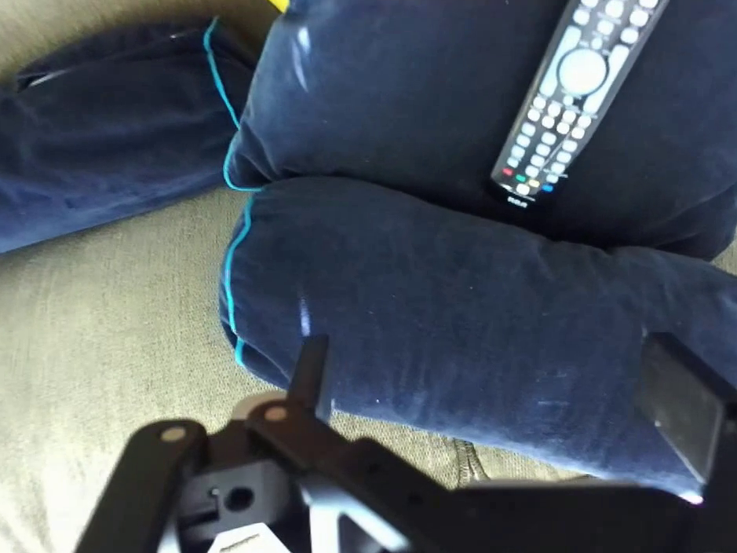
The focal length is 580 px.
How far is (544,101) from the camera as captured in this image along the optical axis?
0.36 m

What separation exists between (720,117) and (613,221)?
3.78 inches

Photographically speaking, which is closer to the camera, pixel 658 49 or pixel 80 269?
pixel 658 49

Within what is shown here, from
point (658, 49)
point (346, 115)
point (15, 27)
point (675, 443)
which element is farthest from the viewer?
point (15, 27)

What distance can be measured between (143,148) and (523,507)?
22.71 inches

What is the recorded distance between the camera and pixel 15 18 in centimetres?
61.5

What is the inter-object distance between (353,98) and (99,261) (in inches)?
15.51

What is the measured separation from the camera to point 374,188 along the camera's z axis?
0.43 m

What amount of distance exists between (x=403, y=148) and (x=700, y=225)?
9.07 inches

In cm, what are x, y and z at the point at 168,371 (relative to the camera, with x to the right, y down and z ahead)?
(-19.4, 9.2, 56.3)

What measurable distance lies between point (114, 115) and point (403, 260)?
352 millimetres

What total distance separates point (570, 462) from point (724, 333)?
129mm

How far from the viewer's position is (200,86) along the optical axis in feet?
1.88

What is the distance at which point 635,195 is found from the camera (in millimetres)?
410

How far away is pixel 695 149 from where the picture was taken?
38.4cm

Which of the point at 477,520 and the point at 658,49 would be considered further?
the point at 658,49

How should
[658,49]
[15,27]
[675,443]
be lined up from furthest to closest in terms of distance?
[15,27], [658,49], [675,443]

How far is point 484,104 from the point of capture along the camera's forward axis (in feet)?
1.25

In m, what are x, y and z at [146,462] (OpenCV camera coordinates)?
(-0.038, 0.032, 0.099)

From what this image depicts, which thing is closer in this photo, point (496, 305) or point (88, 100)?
point (496, 305)

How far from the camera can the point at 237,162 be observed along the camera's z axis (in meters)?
0.47

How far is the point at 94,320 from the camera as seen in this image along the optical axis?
616 mm

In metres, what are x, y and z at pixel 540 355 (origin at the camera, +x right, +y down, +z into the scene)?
(0.113, 0.052, 0.375)
